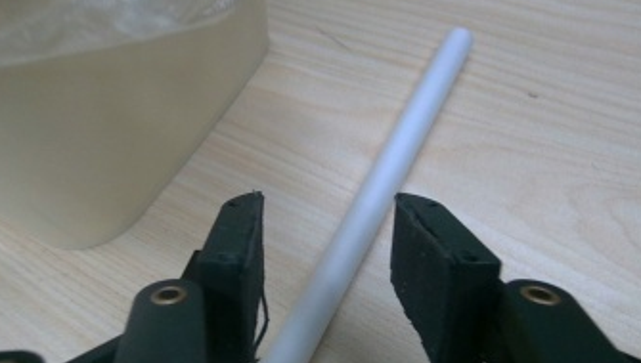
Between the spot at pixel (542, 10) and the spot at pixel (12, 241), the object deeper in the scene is the spot at pixel (542, 10).
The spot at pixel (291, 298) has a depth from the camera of 5 inches.
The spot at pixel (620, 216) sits 6 inches from the camera.
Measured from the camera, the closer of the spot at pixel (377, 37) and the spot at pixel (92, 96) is the spot at pixel (92, 96).
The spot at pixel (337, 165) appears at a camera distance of 6 inches.
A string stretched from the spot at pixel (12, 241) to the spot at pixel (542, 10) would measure 10 inches.
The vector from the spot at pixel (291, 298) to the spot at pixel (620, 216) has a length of 5 inches.
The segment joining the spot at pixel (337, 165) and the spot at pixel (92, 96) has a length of 3 inches.
